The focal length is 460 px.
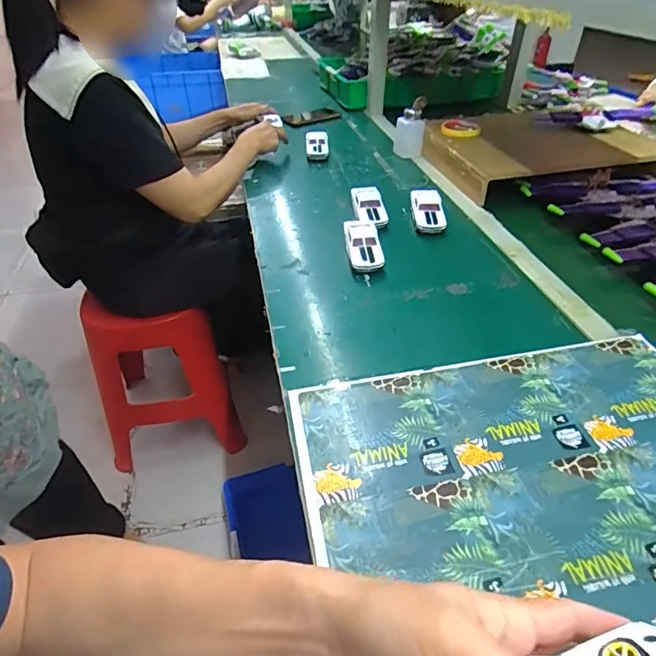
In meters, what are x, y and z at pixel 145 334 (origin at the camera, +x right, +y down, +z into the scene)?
(-0.427, 0.016, 1.067)

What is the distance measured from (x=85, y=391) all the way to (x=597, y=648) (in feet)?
6.396

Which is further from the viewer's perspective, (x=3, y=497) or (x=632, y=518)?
(x=3, y=497)

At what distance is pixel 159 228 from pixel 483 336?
718mm

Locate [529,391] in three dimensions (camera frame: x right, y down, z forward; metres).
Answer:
(0.230, 0.073, 0.520)

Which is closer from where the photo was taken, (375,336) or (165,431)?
(375,336)

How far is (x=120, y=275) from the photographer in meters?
1.078

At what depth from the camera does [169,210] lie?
0.922 m

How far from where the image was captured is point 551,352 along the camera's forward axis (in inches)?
22.41

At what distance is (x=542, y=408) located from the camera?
0.502 m

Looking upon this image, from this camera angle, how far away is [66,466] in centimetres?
93.9

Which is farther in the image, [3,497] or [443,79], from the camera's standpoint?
[443,79]

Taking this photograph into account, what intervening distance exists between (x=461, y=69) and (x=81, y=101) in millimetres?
1109

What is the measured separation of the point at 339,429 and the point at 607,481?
0.262 meters

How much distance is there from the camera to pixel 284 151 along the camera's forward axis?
110.3 cm

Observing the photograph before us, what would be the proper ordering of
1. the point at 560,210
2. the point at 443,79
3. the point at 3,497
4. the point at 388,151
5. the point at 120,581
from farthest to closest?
the point at 443,79
the point at 388,151
the point at 560,210
the point at 3,497
the point at 120,581

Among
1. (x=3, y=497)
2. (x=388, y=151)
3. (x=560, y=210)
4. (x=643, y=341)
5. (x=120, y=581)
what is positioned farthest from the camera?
(x=388, y=151)

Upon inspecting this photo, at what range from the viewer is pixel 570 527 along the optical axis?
401 millimetres

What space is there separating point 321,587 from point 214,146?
1704mm

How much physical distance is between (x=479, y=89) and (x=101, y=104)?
1.110 meters

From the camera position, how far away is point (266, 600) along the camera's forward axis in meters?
0.261

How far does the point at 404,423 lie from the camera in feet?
1.616

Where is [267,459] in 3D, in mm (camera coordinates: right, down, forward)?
(-183, 400, 1393)
